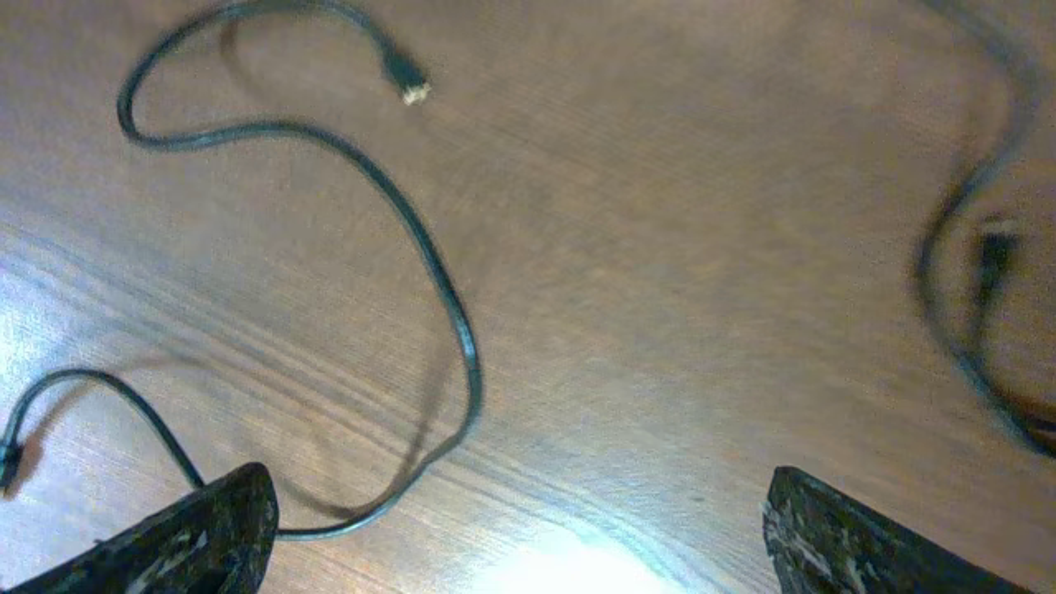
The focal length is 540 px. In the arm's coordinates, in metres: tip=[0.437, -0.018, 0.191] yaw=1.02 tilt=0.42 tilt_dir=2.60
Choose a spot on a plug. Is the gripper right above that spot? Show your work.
Plug: pixel (405, 73)
Going straight down, the gripper lands at: (526, 356)
Offset right in the picture: about -0.068 m
Offset up in the picture: about 0.157 m
Picture right, in the arm's axes = (cos(yaw), sin(yaw)) = (cos(1.02), sin(1.02)) = (0.523, 0.852)
Picture up, in the arm's axes = (-sin(yaw), cos(yaw)) = (-0.852, 0.523)
Move = offset right * picture right + offset up * picture up = -0.068 * (0.523, 0.852) + 0.157 * (-0.852, 0.523) = (-0.169, 0.024) m
Goal = tip + move = (0.437, -0.018) + (-0.169, 0.024) = (0.268, 0.006) m
Length of the move = sqrt((-0.169)^2 + 0.024^2) = 0.171 m
Lined up (within 0.02 m)? 0.171 >= 0.02, so no
